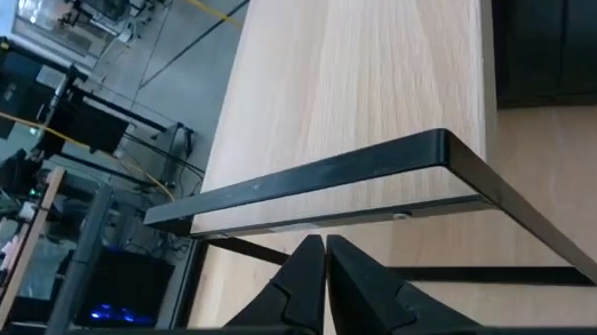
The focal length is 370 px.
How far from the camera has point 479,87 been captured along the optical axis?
0.14m

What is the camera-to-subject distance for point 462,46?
0.15m

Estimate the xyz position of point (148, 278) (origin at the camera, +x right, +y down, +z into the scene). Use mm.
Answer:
(-1044, 770, 2496)

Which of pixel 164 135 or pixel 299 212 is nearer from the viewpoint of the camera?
pixel 299 212

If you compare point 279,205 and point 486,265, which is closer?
point 279,205

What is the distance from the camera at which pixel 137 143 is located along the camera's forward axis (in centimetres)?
317.3

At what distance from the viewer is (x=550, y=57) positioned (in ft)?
0.74

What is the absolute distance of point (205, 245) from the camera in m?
0.53

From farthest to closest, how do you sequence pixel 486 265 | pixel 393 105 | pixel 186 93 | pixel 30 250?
pixel 186 93 → pixel 30 250 → pixel 486 265 → pixel 393 105

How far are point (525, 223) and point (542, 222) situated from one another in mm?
22

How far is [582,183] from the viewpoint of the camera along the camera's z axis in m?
0.23

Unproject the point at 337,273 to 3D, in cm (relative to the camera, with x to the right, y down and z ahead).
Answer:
(0.9, 2.4, 8.3)

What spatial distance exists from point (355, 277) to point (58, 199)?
303.0 cm

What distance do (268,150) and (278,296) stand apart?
0.540ft

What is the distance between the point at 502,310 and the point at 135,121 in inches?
138.20

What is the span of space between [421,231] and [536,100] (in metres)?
0.12

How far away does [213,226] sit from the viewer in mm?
237

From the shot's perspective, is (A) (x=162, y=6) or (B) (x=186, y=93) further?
(A) (x=162, y=6)

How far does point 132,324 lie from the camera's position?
238.3 cm

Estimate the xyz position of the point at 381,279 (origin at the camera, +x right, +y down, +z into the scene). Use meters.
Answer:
(0.017, 0.023, 0.075)

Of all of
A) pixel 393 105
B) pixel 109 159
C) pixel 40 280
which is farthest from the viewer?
pixel 109 159

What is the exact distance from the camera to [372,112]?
174 millimetres

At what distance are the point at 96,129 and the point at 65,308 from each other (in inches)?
52.73
